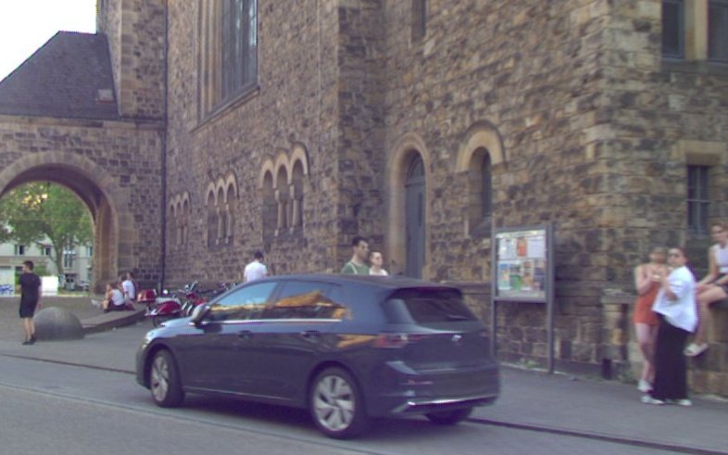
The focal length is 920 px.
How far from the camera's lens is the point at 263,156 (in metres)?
22.5

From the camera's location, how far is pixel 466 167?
52.5 ft

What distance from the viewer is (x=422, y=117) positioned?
17.3 metres

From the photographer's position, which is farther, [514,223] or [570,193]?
[514,223]

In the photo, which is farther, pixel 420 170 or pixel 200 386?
pixel 420 170

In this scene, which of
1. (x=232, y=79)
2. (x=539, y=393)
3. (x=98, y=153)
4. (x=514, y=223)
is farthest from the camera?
(x=98, y=153)

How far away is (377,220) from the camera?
733 inches

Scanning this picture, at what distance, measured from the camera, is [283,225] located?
71.3ft

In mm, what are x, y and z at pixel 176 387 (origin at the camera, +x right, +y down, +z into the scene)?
(-2014, 1676, 9712)

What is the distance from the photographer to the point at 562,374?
42.8ft

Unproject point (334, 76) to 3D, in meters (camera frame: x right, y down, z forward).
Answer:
(-0.61, -2.91, 18.47)

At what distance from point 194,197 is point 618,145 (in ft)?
59.8

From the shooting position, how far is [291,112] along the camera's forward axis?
68.3 feet

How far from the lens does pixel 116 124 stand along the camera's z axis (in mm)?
32264

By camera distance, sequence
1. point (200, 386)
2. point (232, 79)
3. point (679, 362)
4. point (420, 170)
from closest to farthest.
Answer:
point (200, 386) → point (679, 362) → point (420, 170) → point (232, 79)

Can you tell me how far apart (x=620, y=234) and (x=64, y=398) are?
24.4 ft

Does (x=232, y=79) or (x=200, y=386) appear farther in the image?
(x=232, y=79)

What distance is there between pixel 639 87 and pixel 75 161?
76.1ft

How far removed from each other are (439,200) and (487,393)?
8495mm

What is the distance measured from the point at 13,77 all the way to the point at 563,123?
2477cm

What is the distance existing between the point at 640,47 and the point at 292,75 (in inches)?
373

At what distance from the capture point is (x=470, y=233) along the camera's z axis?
15.8 meters

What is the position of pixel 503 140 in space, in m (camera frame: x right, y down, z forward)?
(2.11, -1.30, 14.90)
